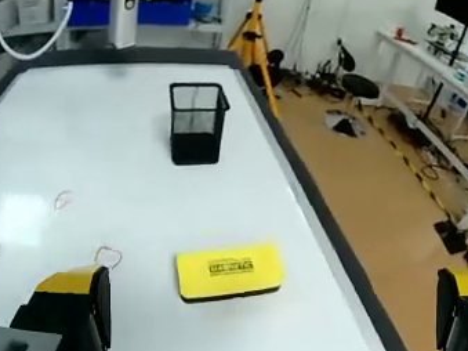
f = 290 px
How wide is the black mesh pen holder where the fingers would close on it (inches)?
2.7
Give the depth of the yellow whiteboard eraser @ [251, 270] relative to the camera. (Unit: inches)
10.9
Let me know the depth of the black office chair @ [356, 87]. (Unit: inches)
76.0
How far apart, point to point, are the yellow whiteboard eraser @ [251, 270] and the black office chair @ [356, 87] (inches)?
72.2
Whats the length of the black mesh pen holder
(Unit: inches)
4.6
